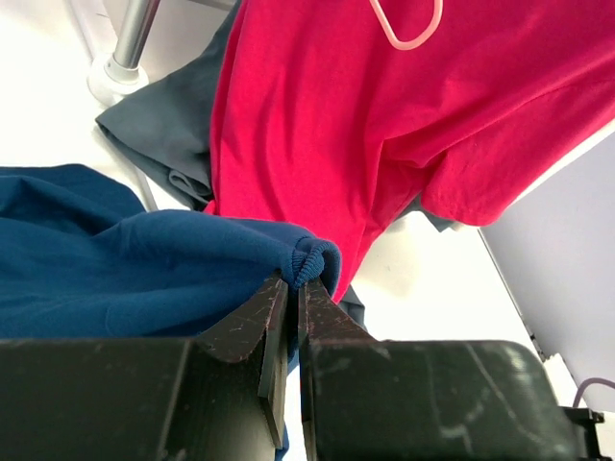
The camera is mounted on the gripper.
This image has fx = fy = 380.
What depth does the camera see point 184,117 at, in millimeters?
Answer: 436 millimeters
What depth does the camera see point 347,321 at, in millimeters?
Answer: 90 millimeters
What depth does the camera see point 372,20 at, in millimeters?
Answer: 368 millimeters
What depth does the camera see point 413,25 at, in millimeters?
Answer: 358 millimeters
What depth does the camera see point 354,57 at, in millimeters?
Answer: 388 millimeters
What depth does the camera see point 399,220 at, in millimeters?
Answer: 606 millimeters
